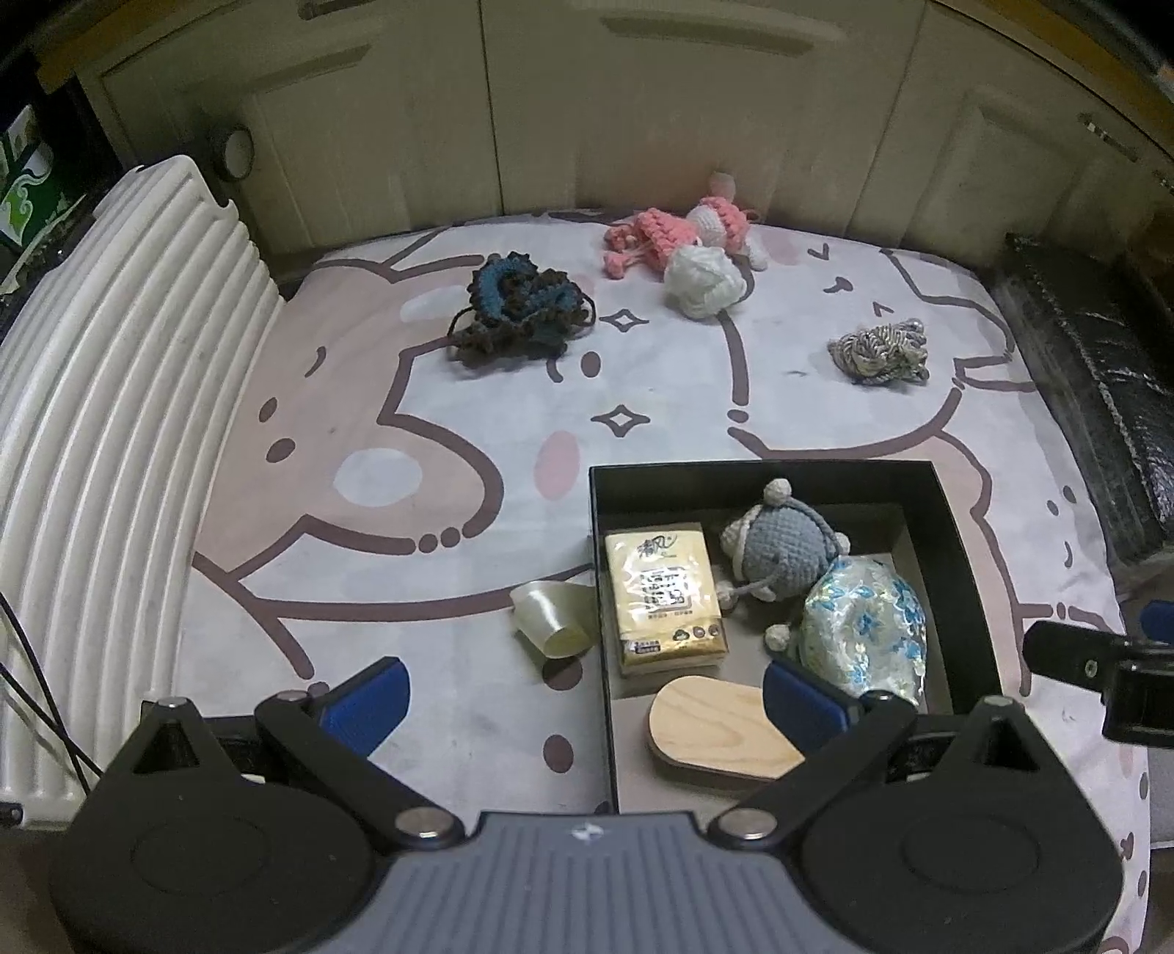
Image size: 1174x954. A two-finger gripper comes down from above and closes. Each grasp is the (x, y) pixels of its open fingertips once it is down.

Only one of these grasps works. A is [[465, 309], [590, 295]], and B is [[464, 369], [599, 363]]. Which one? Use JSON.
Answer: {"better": "A", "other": "misses"}

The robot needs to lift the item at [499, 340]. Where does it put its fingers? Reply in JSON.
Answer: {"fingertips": [[465, 313], [591, 303]]}

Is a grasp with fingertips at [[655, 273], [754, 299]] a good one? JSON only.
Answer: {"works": true}

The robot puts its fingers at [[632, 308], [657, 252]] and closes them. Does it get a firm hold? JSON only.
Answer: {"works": false, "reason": "misses"}

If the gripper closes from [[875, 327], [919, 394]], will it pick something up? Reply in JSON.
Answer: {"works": true}

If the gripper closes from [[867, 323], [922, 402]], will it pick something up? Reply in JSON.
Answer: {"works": true}

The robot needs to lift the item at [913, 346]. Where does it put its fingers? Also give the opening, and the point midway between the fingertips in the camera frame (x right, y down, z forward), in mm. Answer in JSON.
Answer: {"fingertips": [[847, 329], [930, 396]], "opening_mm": 87, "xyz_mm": [244, -139, 374]}

